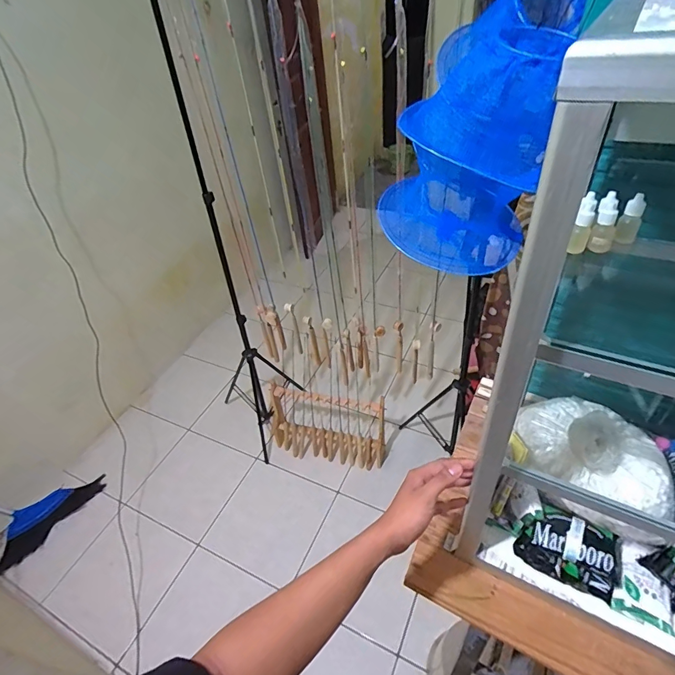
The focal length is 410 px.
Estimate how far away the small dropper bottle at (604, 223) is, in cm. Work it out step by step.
Endpoints: (615, 192), (596, 253)
Real size ≈ 7.4 cm
Size in the image = √((615 − 596)² + (253 − 192)²) = 64 px
Depth = focal length × real size / size in the image = 410 × 7.4 / 64 = 47.4 cm
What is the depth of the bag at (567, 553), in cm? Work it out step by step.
Endpoints: (519, 532), (619, 580)
Real size ≈ 16.4 cm
Size in the image = √((619 − 519)² + (580 − 532)²) = 111 px
Depth = focal length × real size / size in the image = 410 × 16.4 / 111 = 60.6 cm
